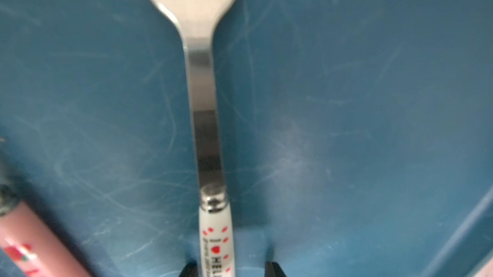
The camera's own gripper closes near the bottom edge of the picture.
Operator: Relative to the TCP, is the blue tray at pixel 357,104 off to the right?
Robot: yes
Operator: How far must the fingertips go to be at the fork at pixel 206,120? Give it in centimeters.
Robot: about 7.3 centimeters
